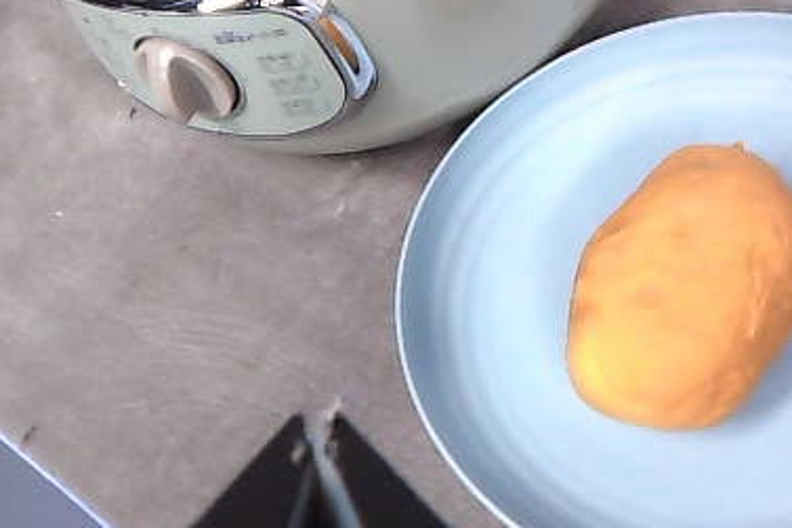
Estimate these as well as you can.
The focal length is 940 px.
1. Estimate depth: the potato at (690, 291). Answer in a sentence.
In this image, the depth of the potato at (690, 291) is roughly 264 mm.
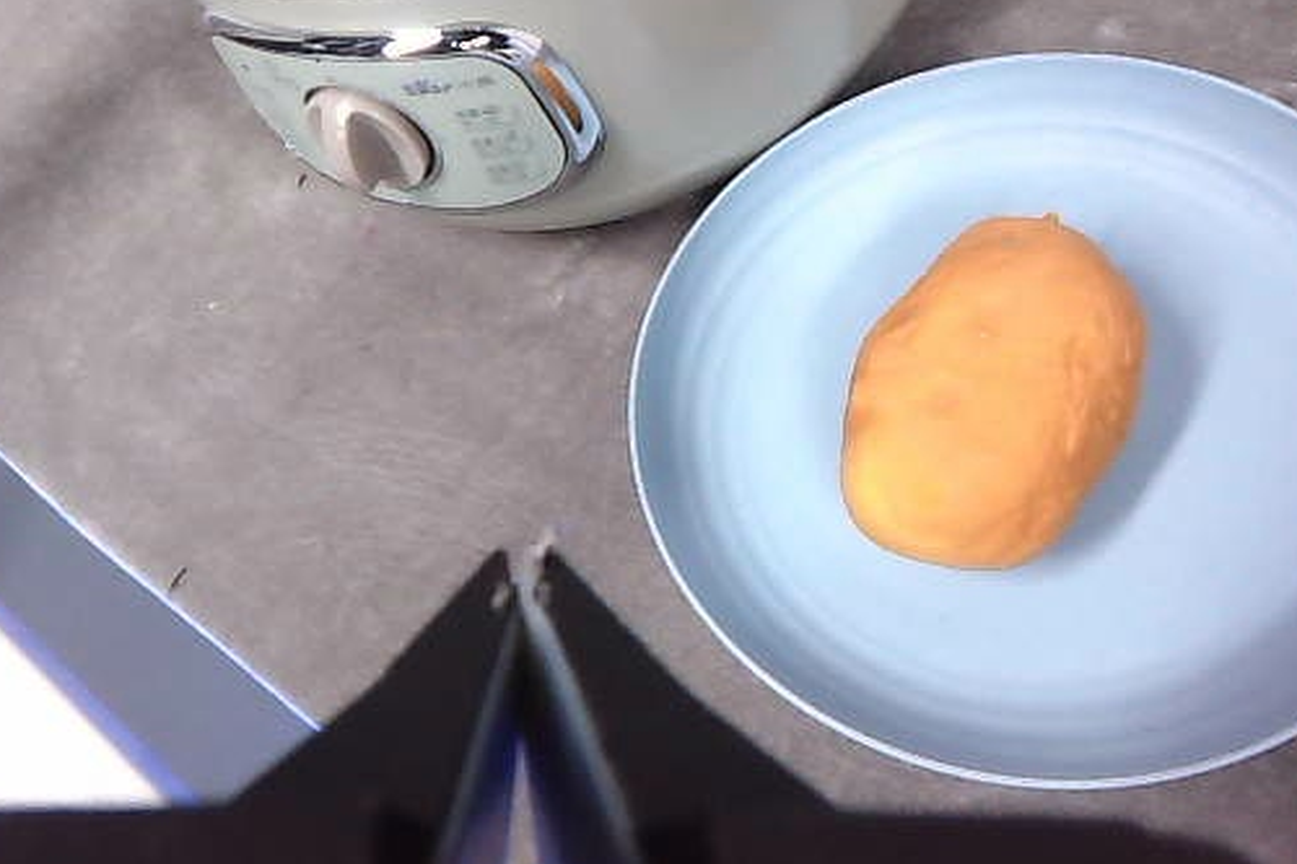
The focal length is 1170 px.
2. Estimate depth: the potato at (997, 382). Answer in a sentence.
In this image, the depth of the potato at (997, 382) is roughly 264 mm.
